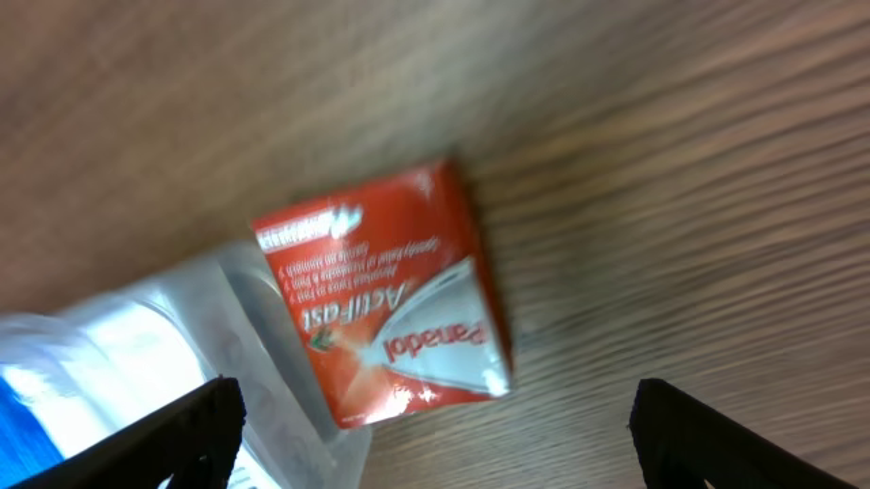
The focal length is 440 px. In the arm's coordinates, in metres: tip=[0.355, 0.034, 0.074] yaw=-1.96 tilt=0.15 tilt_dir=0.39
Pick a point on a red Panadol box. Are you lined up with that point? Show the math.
Red Panadol box: pixel (373, 250)
Going straight down, the gripper lands at: (448, 301)
Error right in the image ≈ -0.024 m
Error up in the image ≈ 0.016 m
Image right, in the arm's axes = (cos(yaw), sin(yaw)) = (cos(-1.96), sin(-1.96)) = (-0.379, -0.925)
Image up, in the arm's axes = (-sin(yaw), cos(yaw)) = (0.925, -0.379)
Move = error right × image right + error up × image up = -0.024 × (-0.379, -0.925) + 0.016 × (0.925, -0.379) = (0.024, 0.016) m
New position = tip + move = (0.355, 0.034) + (0.024, 0.016) = (0.379, 0.050) m
Distance to move = √(0.024² + 0.016²) = 0.029 m
Lined up (within 0.02 m)? 0.029 ≥ 0.02, so no
